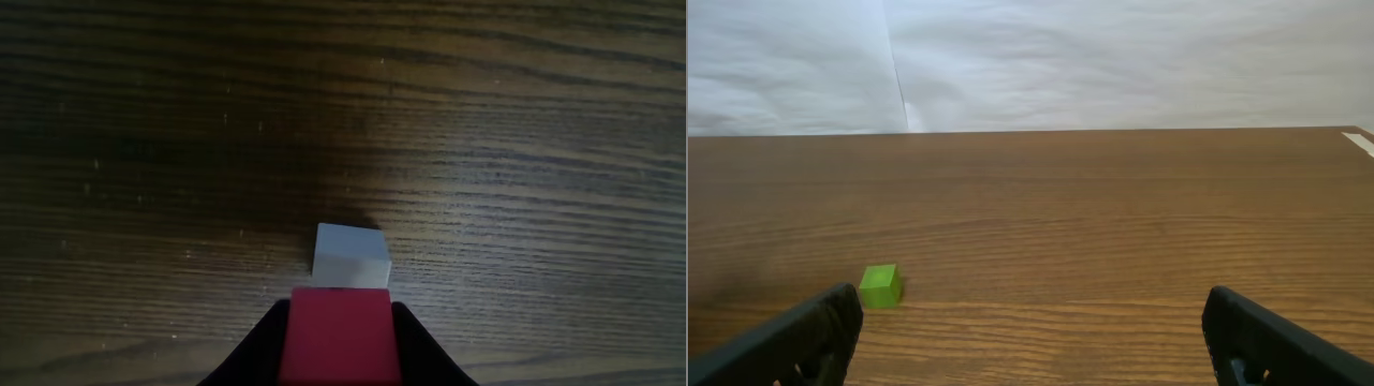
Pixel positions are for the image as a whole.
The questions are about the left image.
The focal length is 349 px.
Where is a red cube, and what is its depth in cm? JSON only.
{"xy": [342, 334], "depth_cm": 7.9}
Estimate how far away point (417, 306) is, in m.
0.150
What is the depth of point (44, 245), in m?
0.141
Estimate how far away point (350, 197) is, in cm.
13.6
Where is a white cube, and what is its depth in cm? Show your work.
Pixel: (351, 258)
Endpoints: (314, 254), (390, 262)
Size in the image = sqrt((390 - 314)**2 + (262 - 254)**2) = 76 px
Physical size ~ 2.5 cm
Distance from the camera = focal length * physical size / size in the image = 349 * 2.5 / 76 = 11.5 cm
